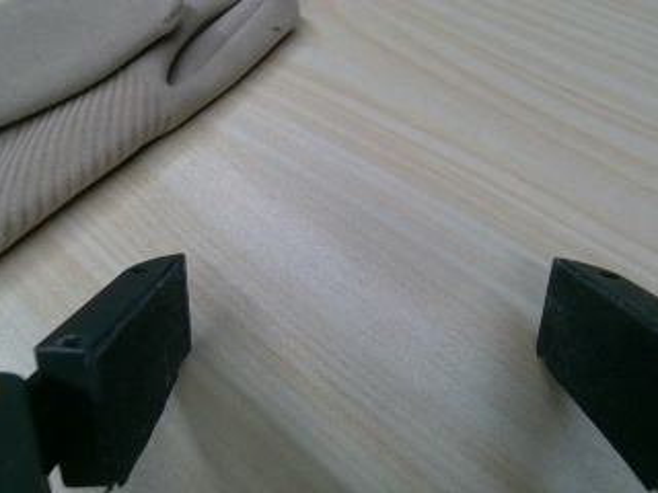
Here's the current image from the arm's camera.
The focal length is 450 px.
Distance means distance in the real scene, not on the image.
Query: how far between the point at (578, 116) and the point at (445, 132)
Reply in plain English.
Result: Estimated: 4.3 cm.
Query: how far between the point at (21, 222) and the point at (356, 66)
Reply in plain English.
Result: Estimated: 11.0 cm.
Query: how far between the point at (54, 448) and the point at (169, 247)
Reply in plain English.
Result: Estimated: 6.3 cm.
Query: Assess if the point at (356, 66) is at a larger distance from the camera than the point at (21, 222).
Result: yep
Query: Please report the distance between the lens and the point at (169, 247). Reply in plain English.
Result: 11.5 cm or so.
Query: am i right that the point at (445, 132) is further from camera than the point at (54, 448)
Result: yep
